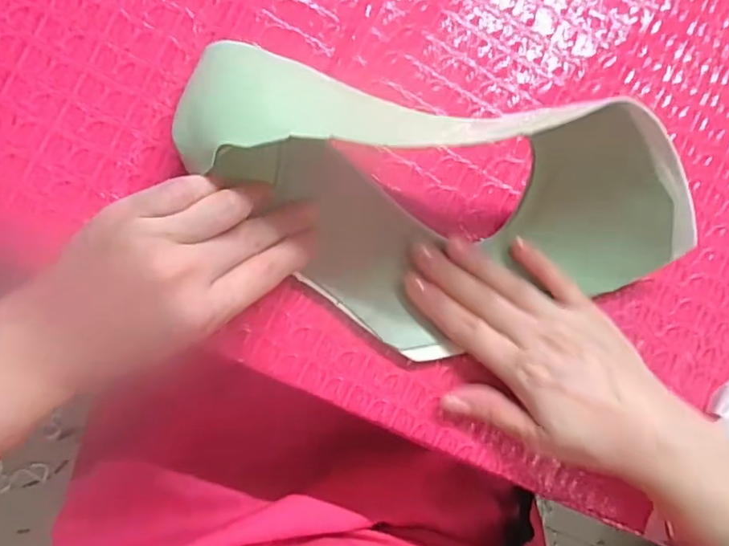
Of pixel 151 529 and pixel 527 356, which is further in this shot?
pixel 151 529

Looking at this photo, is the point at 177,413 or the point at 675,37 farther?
the point at 177,413

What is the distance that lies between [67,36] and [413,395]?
24.6 centimetres

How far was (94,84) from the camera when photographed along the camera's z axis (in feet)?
0.901

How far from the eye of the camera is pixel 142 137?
0.277 meters

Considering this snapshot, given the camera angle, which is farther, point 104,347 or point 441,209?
point 441,209

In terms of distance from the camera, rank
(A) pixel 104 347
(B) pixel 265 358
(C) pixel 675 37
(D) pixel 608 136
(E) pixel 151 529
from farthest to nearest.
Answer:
(E) pixel 151 529
(C) pixel 675 37
(B) pixel 265 358
(D) pixel 608 136
(A) pixel 104 347

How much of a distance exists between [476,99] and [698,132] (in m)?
0.136

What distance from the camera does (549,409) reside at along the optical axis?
0.272m

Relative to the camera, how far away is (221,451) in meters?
0.414

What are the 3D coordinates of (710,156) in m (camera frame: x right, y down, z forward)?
(0.203, -0.068, 0.321)

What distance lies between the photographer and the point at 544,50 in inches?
12.08

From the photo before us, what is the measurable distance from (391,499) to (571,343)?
19.8cm

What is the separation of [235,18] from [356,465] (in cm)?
29.7

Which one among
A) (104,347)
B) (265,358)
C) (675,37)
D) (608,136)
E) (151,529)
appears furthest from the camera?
(151,529)

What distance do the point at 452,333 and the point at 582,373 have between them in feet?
0.215

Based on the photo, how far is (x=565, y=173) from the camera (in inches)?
10.73

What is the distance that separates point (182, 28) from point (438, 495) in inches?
13.76

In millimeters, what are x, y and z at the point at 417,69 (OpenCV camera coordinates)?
(28, -108, 296)

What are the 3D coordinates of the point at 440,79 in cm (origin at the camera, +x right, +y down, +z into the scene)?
(4.1, -10.4, 29.9)

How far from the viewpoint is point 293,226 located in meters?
0.271

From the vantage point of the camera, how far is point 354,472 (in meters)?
0.400

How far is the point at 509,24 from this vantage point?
306 mm
